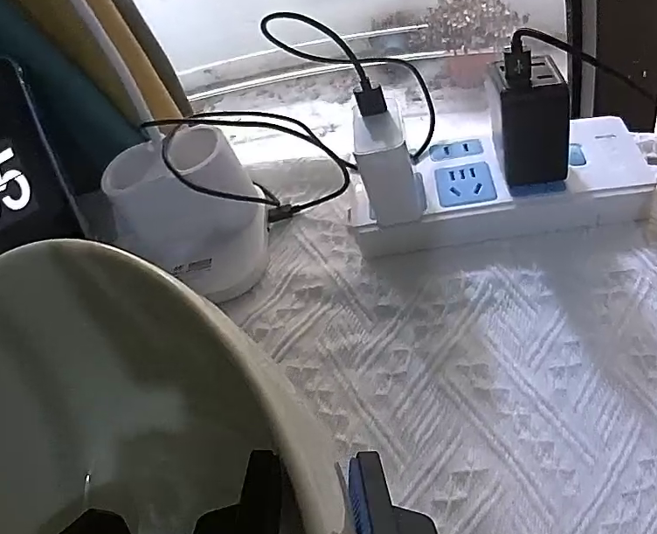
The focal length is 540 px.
**does the surface at (406, 404) exceed 450mm in distance from the camera
Format: JSON**
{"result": false}

**Estimate the camera's range to the surface at (538, 128). I need it in millimetres. Format: JSON**
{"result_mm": 261}

**Is the surface at (621, 384) farther from the camera than the surface at (583, 521), or is it the other way around? Format: JSON**
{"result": "surface at (621, 384)"}

